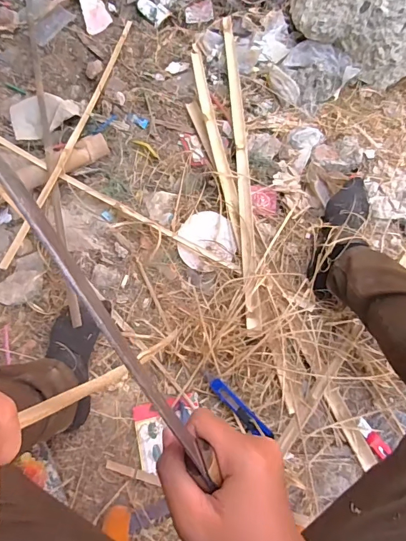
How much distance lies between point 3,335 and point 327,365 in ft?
1.970

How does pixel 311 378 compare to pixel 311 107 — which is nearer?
pixel 311 378

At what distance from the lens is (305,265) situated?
805 millimetres

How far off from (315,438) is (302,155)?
1.841 feet

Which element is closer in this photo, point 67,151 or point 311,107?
point 67,151

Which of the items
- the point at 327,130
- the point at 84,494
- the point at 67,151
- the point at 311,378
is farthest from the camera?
the point at 327,130

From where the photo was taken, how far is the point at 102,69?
36.67 inches

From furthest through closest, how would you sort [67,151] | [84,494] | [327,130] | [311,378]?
[327,130]
[67,151]
[311,378]
[84,494]

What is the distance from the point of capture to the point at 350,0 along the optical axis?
80.4cm

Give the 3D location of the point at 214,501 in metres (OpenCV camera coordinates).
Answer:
(0.007, 0.150, 0.268)

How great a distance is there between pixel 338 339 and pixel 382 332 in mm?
159

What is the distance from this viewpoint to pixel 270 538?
0.899ft

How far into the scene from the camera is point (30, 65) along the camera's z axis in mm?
949

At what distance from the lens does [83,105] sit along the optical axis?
890 mm

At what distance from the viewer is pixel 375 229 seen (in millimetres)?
834

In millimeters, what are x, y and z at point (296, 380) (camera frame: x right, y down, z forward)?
(161, 190, 706)

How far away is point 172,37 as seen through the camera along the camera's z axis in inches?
38.12

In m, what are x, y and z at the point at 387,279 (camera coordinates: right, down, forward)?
(0.293, 0.013, 0.641)

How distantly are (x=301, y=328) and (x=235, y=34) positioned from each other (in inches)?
28.78

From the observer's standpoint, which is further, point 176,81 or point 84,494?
point 176,81

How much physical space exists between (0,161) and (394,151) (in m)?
0.879

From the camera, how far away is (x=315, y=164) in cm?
85.1

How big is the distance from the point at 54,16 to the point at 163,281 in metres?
0.766
